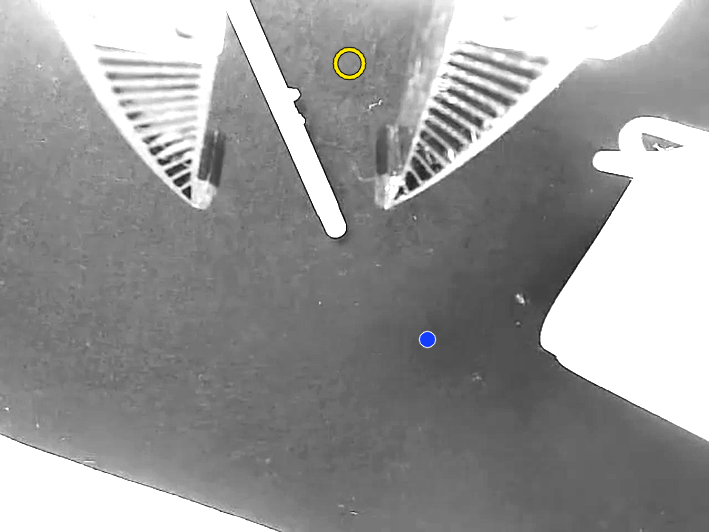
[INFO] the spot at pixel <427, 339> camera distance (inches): 12
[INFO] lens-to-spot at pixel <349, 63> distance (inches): 11
